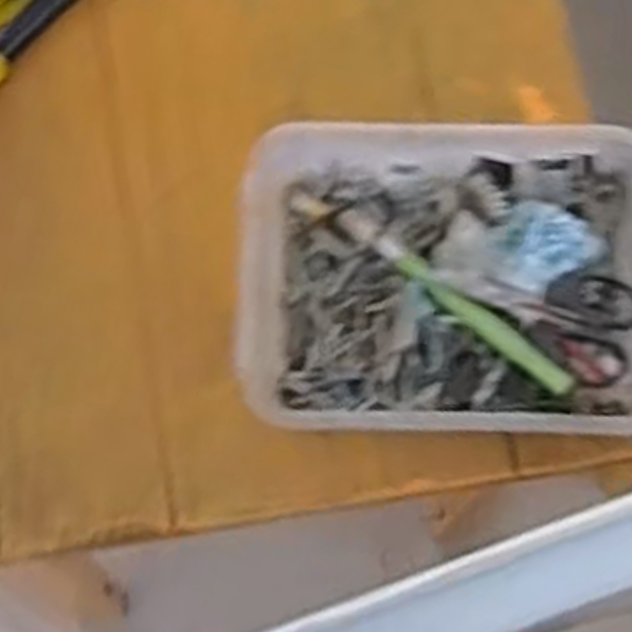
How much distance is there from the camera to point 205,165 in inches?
30.16

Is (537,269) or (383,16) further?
(383,16)

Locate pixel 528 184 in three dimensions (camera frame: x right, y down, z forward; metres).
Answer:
(0.120, -0.074, 0.726)

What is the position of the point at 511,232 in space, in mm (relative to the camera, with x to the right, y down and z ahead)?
(108, -47, 714)

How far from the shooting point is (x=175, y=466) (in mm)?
715

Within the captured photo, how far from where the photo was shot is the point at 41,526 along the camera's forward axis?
70.6cm

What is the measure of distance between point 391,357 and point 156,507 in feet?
0.501

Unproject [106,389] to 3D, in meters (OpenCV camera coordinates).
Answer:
(-0.117, 0.041, 0.722)

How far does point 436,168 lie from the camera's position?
28.81 inches

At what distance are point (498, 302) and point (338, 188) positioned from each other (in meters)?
0.115

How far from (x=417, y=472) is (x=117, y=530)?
16.8 centimetres

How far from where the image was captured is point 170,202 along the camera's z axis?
759 mm

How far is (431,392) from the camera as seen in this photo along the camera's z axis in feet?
2.324

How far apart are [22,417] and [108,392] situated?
0.162 feet

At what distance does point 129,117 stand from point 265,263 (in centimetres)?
14.0

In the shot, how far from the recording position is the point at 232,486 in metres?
0.716

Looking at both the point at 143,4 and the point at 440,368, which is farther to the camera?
the point at 143,4

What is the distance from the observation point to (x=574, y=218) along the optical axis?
713mm

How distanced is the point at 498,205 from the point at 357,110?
0.111 m

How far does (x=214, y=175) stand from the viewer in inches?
30.09
